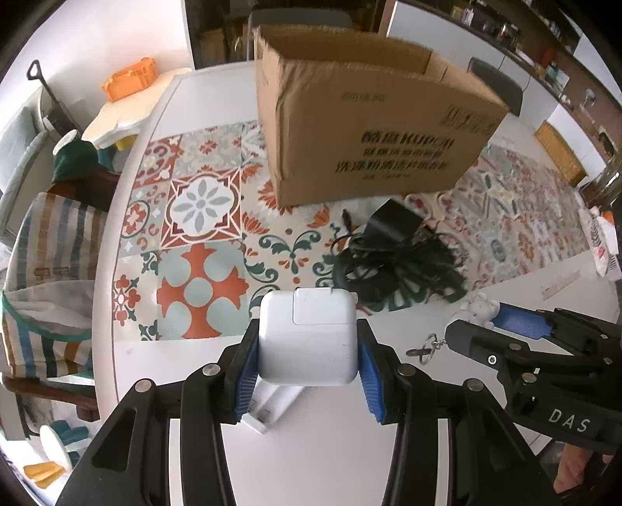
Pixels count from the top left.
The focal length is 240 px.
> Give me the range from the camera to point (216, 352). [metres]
Around 0.181 metres.
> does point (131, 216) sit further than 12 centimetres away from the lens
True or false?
True.
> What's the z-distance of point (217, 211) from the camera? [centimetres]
Around 23.3 centimetres.
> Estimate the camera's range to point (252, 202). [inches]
Around 9.4 inches.
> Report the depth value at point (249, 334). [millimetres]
Around 98 millimetres.
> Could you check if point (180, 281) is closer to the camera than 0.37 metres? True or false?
True.
